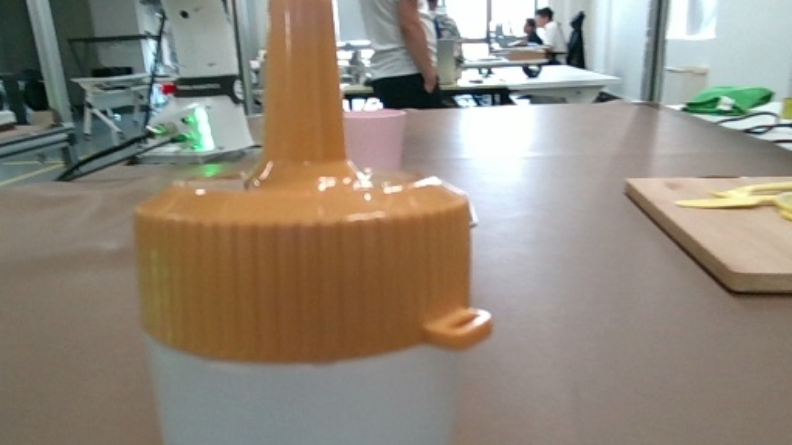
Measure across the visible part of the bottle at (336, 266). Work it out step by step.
True size: about 4.7 cm
Edges: (139, 295), (471, 247)
Size in the image = sqrt((471 - 139)^2 + (295 - 247)^2) = 335 px
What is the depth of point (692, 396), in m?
0.325
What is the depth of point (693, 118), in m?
1.383
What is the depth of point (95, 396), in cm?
35.2
